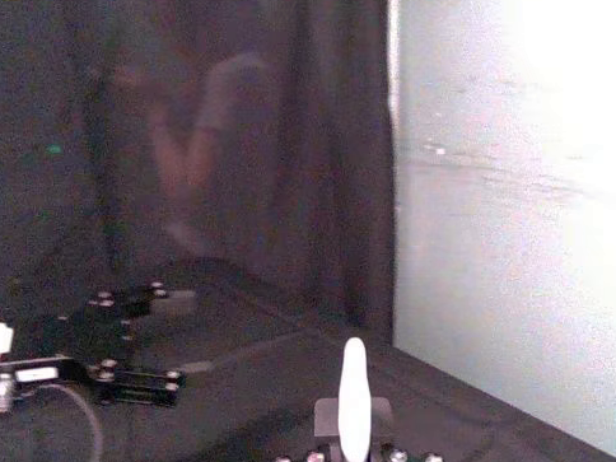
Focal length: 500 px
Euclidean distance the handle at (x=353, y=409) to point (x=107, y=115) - 71.2 centimeters.
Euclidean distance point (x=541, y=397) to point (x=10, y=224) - 83.2 centimeters.
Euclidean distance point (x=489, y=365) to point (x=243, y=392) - 50.6 centimeters.
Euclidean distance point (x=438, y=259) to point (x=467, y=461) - 50.7 centimeters.
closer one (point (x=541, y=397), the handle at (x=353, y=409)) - The handle at (x=353, y=409).
